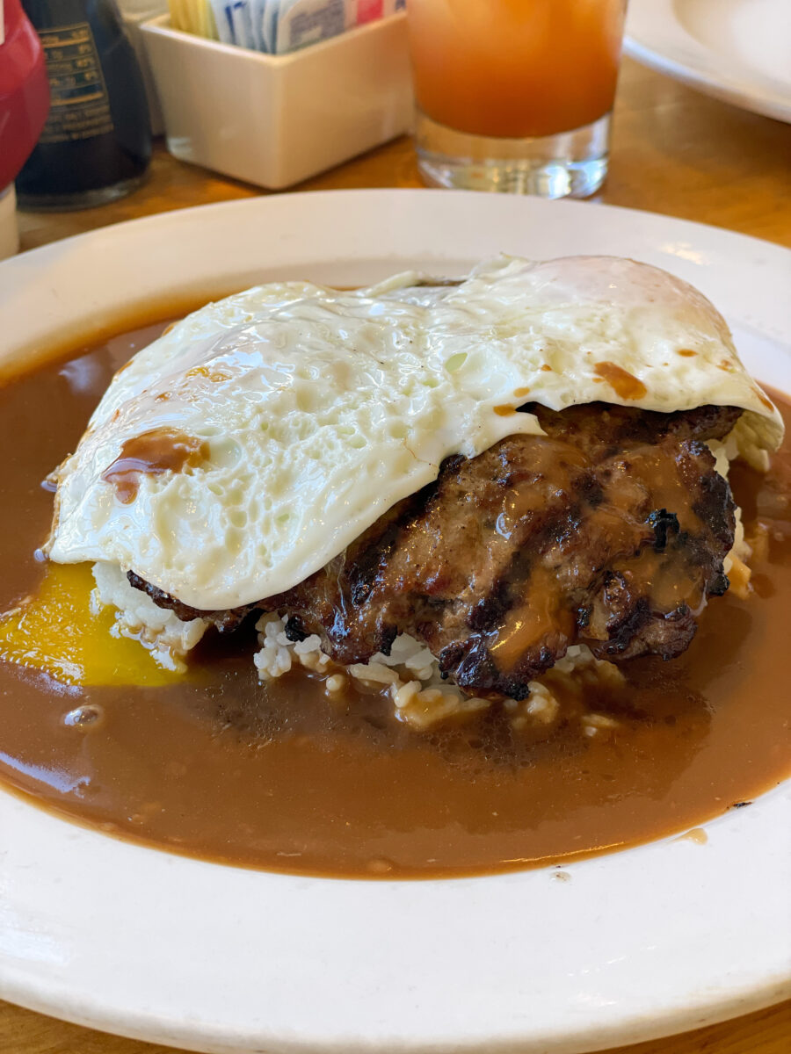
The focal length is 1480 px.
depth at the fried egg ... 0.30 meters
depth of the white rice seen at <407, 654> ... 0.31 meters
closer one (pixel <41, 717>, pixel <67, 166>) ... pixel <41, 717>
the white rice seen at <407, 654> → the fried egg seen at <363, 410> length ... 0.05 meters
